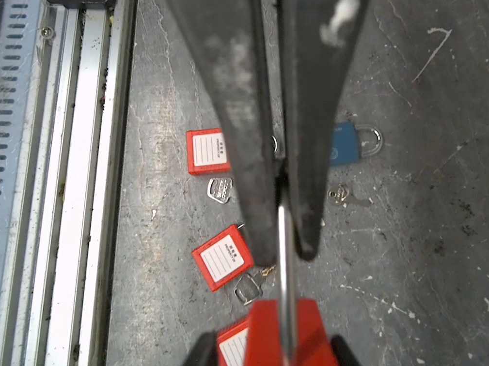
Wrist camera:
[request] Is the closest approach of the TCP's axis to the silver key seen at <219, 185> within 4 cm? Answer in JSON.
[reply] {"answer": false}
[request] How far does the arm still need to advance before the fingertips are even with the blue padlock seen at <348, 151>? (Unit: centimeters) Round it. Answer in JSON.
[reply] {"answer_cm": 22}
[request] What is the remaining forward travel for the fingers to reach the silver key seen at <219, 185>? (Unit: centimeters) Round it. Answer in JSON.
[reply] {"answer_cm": 21}
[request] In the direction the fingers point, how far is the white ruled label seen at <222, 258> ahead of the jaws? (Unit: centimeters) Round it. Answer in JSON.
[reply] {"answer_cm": 16}
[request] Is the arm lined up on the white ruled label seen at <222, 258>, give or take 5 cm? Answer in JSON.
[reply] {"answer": false}
